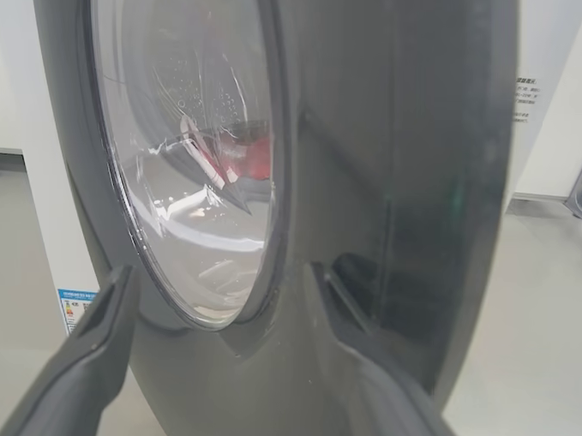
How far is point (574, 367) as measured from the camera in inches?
26.96

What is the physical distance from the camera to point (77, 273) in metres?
0.446

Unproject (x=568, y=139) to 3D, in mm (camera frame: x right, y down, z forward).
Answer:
(578, -168, 986)

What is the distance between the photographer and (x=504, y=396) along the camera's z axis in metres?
0.617

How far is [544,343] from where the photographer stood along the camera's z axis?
716 millimetres

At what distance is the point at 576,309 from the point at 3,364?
890 mm

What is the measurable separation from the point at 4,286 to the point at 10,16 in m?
0.443

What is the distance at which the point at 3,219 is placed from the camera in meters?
0.692

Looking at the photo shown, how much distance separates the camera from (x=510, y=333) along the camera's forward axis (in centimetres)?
71.9

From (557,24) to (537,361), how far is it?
512 mm

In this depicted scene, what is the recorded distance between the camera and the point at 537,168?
1.019 m

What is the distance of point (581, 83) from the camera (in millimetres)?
920

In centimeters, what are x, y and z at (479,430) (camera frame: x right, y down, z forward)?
(22.5, 25.7, 56.4)

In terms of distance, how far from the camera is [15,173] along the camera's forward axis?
815mm

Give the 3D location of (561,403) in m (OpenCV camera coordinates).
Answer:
(0.352, 0.244, 0.625)
